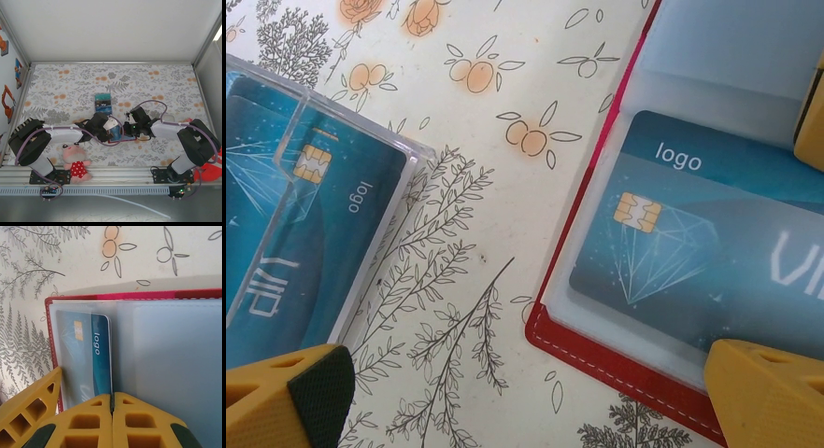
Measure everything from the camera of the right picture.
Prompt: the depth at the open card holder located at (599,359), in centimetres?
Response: About 11 cm.

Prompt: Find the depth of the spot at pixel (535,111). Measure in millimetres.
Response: About 131 mm.

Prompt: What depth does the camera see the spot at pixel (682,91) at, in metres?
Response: About 0.10 m.

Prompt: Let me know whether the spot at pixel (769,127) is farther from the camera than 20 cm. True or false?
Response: False.

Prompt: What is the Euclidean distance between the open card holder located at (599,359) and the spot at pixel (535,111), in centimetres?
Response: About 9 cm.

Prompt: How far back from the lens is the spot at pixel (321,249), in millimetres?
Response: About 126 mm.

